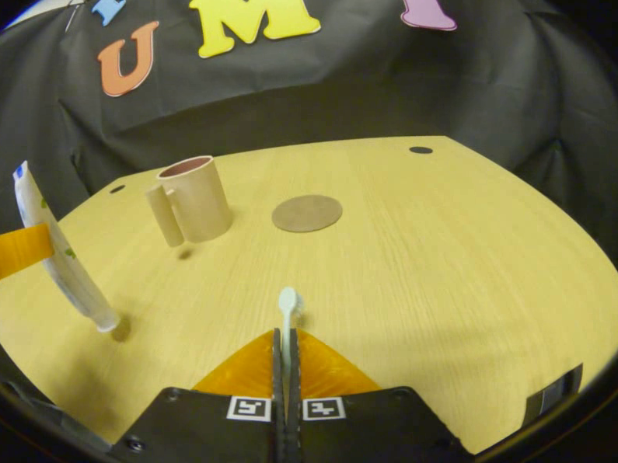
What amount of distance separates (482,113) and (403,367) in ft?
2.348

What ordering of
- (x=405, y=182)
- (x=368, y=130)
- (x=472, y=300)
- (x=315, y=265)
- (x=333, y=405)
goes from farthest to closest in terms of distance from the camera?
(x=368, y=130) > (x=405, y=182) > (x=315, y=265) > (x=472, y=300) > (x=333, y=405)

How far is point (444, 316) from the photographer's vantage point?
0.164 meters

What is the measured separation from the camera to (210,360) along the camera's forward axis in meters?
0.153

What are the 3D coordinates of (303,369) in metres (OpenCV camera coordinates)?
(-0.001, 0.073, 0.101)

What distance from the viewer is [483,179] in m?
0.355

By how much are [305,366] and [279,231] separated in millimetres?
211

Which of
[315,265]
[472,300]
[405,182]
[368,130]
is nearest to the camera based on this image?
[472,300]

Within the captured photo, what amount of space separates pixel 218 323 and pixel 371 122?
0.628 metres

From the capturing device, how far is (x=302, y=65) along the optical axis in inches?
20.00

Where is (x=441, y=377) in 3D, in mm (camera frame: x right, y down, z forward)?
(89, 110, 121)

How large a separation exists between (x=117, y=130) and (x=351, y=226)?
2.975 feet

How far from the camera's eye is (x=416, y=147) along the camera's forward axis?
527 millimetres

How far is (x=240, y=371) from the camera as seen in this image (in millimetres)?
95

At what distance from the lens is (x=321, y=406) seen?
0.067m

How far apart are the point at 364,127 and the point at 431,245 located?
0.491 m

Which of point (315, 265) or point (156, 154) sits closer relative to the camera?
point (315, 265)

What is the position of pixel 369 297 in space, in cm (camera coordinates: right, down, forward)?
(5.0, 6.2, 19.5)

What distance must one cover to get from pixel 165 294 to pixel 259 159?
0.454 meters

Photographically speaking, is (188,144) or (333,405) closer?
(333,405)

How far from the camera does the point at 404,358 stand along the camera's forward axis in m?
0.142

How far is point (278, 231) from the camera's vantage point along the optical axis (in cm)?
29.8

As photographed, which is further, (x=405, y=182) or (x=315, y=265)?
(x=405, y=182)
